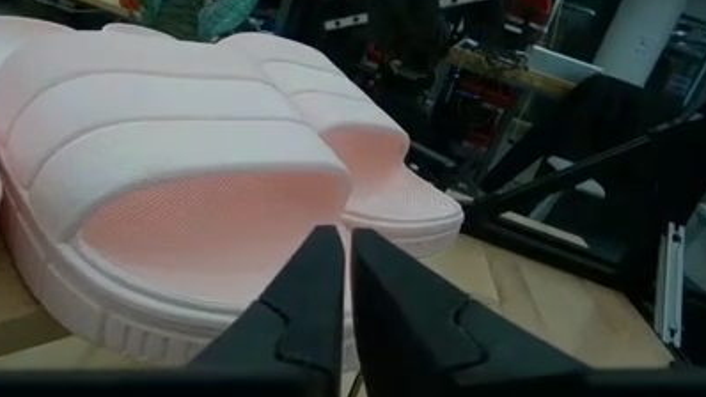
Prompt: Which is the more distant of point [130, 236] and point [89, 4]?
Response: Point [89, 4]

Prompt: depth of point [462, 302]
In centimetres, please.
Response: 7.7 cm

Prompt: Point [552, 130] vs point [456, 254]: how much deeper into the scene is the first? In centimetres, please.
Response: 169.7 cm

